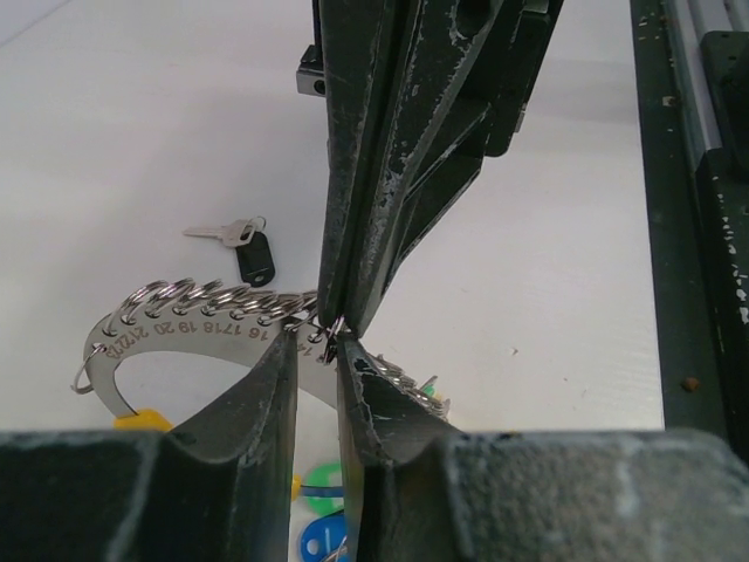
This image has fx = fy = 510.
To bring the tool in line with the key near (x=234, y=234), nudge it left.
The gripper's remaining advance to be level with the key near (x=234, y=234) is 16 cm.
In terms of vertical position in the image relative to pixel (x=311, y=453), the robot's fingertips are further up.
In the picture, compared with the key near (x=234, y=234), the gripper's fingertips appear lower.
